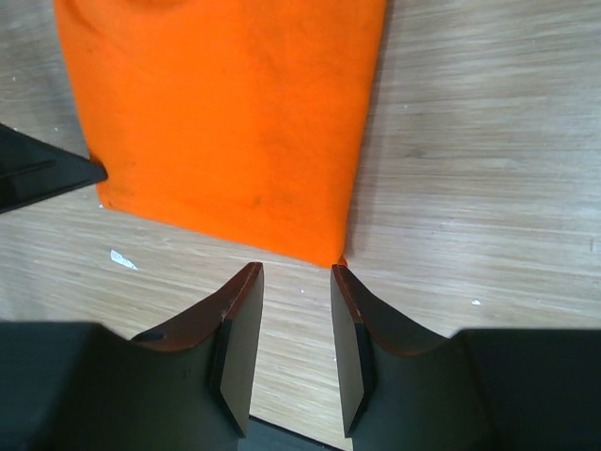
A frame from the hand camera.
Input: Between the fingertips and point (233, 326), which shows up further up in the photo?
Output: The fingertips.
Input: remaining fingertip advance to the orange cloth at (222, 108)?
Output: 11.5 cm.
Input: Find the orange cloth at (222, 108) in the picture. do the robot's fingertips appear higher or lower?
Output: Lower.
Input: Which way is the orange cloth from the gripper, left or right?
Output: Left.
